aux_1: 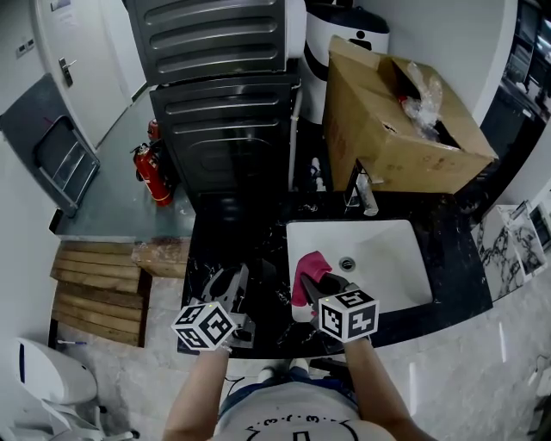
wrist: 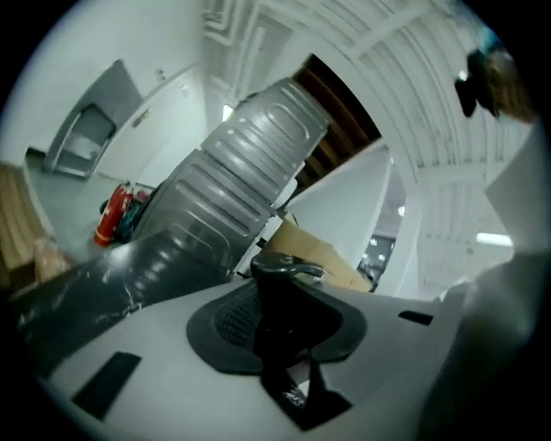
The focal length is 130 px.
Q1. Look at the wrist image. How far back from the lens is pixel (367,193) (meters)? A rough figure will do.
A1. 1.2

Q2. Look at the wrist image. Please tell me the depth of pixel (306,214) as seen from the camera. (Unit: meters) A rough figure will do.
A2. 1.9

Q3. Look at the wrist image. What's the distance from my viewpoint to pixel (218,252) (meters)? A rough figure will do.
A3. 0.6

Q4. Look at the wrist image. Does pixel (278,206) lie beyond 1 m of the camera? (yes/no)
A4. No.

